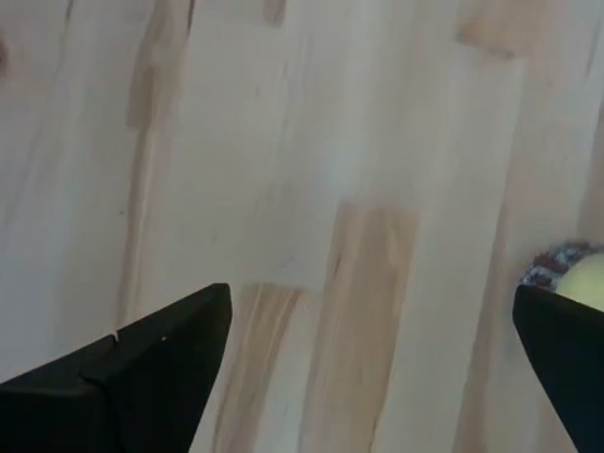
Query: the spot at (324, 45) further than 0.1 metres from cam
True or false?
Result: True
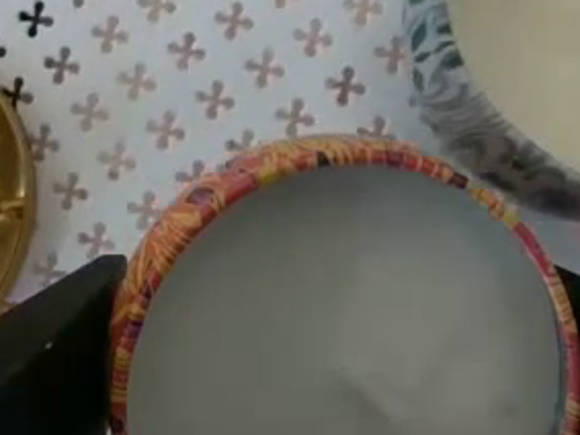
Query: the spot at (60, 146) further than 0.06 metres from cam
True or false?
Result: True
